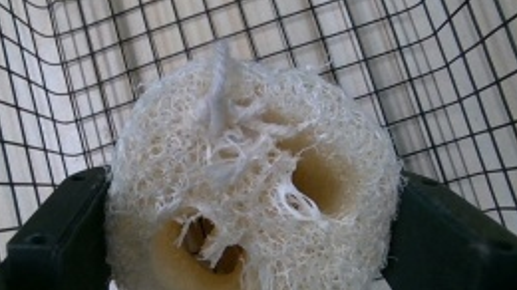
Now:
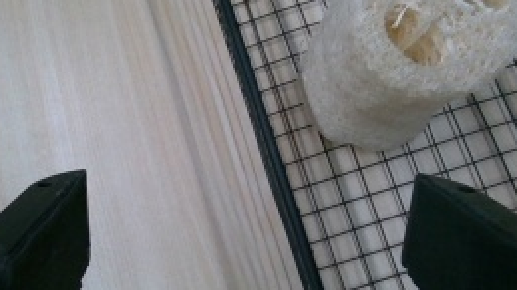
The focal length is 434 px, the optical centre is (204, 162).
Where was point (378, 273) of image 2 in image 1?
out of view
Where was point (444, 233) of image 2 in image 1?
on the gripper
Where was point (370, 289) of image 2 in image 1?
out of view
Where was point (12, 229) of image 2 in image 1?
on the gripper
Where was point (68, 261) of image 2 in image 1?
on the gripper
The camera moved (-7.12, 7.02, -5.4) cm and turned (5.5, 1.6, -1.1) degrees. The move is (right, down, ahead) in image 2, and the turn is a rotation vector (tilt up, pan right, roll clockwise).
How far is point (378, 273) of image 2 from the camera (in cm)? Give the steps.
Match in image 1: out of view, so can't triangulate
Depth by eye ≈ 20.3 cm
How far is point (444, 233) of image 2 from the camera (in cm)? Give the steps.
Match in image 1: it moves with the camera, so can't triangulate
Depth by eye ≈ 8.3 cm
